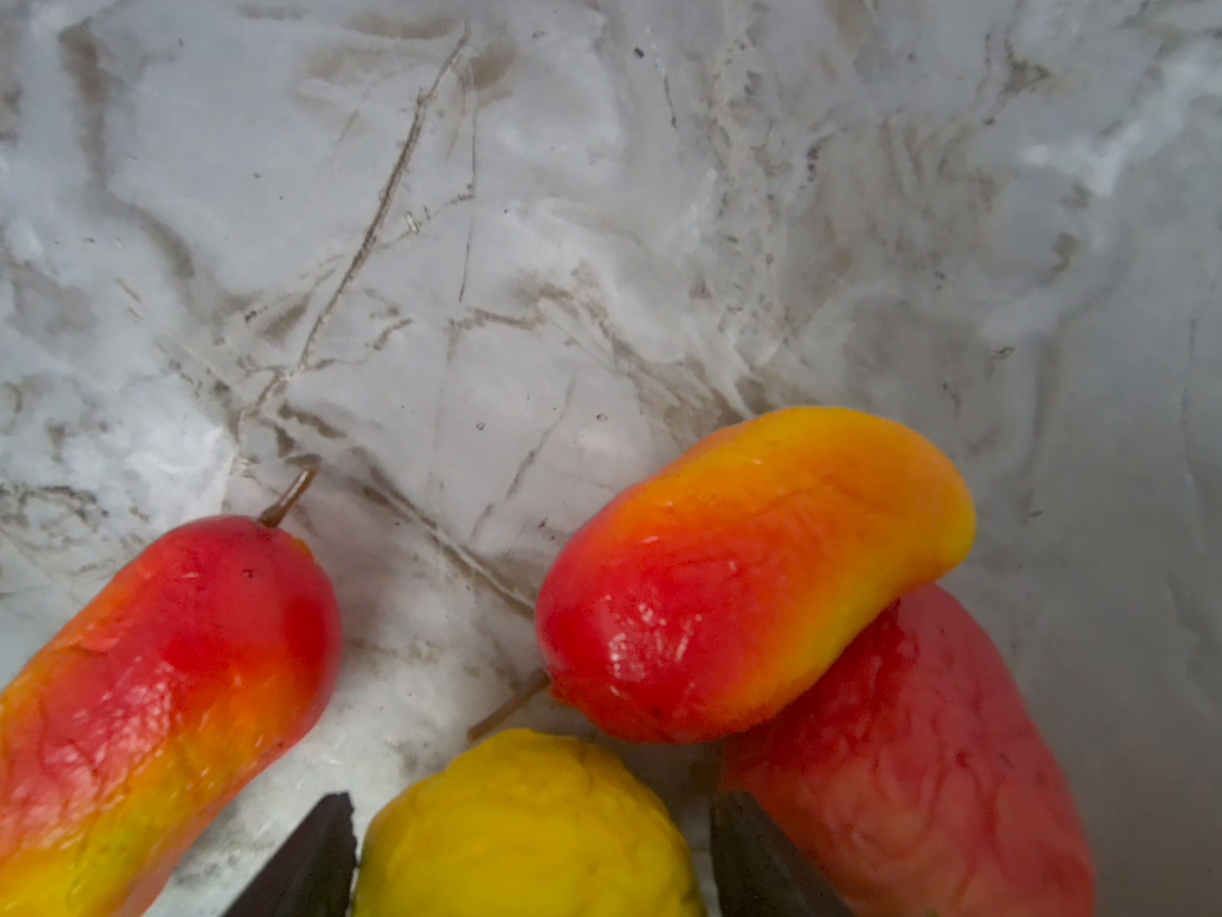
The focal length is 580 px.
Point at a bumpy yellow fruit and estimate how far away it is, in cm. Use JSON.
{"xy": [528, 905], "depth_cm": 8.6}
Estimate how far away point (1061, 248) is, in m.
0.15
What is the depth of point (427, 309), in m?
0.14
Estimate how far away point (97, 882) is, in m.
0.10
